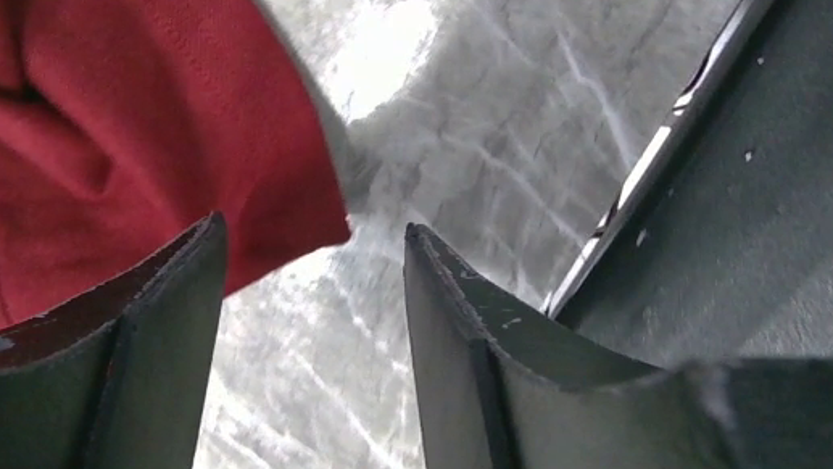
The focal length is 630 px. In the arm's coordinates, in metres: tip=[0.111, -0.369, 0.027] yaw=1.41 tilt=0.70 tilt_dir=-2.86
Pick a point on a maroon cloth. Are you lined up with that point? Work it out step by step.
Maroon cloth: at (60, 83)
Going straight down, the gripper lands at: (330, 220)
Offset right in the image ≈ -0.059 m
Offset up in the image ≈ 0.034 m
Image right, in the arm's axes = (cos(yaw), sin(yaw)) = (cos(1.41), sin(1.41)) = (0.160, 0.987)
Image up, in the arm's axes = (-sin(yaw), cos(yaw)) = (-0.987, 0.160)
Move = offset right × image right + offset up × image up = -0.059 × (0.160, 0.987) + 0.034 × (-0.987, 0.160) = (-0.043, -0.053) m
Goal = tip + move = (0.111, -0.369) + (-0.043, -0.053) = (0.068, -0.422) m
Length of the move = √((-0.043)² + (-0.053)²) = 0.068 m
Lined up (within 0.02 m)? 0.068 ≥ 0.02, so no
